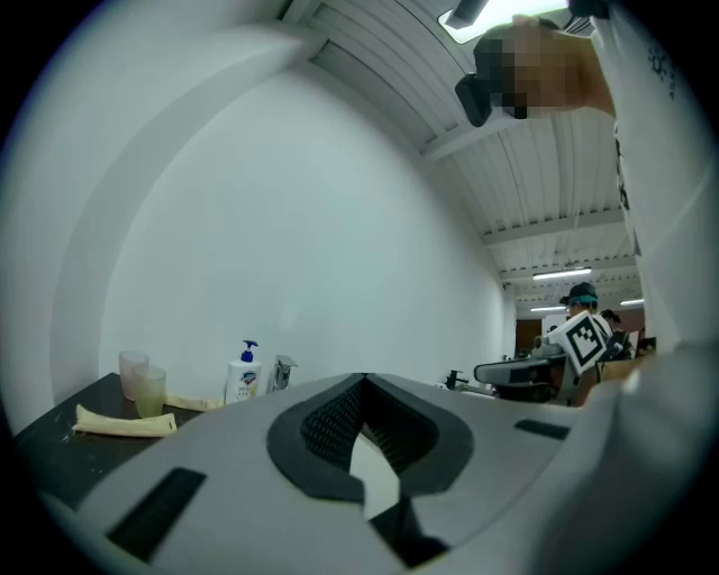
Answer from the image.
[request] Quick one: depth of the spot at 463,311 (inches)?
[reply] Maybe 55.0in.
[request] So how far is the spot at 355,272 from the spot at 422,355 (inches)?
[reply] Around 26.4in, point to point.
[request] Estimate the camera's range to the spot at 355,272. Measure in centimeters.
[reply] It's about 70.2cm away.
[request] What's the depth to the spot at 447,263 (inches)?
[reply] The depth is 49.4in.
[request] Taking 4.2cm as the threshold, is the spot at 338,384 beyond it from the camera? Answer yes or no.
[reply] Yes.
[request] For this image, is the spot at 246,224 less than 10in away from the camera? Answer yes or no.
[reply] No.
